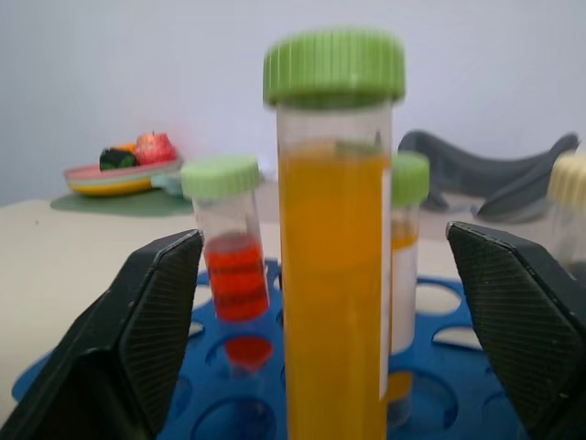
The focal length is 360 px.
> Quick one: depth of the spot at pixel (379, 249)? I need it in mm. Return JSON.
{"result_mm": 78}
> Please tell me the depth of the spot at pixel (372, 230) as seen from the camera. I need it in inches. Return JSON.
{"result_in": 3.0}
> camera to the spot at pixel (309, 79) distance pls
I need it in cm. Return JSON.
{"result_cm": 7.2}
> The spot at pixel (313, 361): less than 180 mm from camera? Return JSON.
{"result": true}
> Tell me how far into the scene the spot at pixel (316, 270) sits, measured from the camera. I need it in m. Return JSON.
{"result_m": 0.077}
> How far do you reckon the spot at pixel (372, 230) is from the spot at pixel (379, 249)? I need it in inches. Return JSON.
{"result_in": 0.2}
